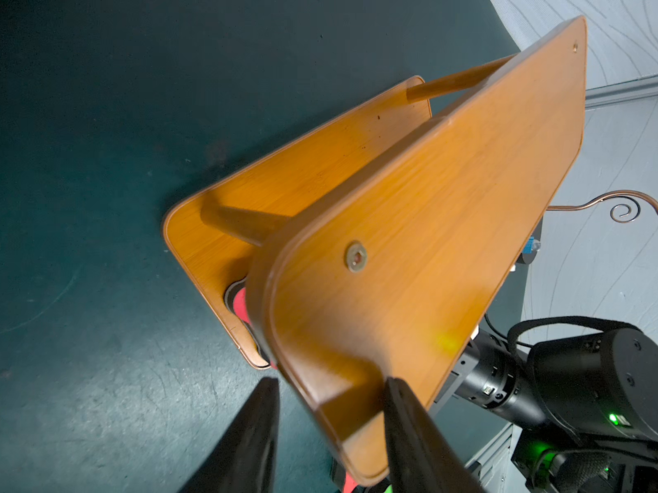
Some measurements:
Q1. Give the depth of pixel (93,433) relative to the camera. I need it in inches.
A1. 6.5 inches

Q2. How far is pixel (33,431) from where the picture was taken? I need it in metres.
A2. 0.148 metres

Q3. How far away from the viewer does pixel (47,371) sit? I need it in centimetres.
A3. 14.8 centimetres

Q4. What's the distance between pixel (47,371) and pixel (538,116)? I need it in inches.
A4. 11.6 inches

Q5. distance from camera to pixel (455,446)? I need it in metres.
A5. 0.494 metres

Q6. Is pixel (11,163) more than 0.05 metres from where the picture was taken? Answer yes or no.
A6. yes

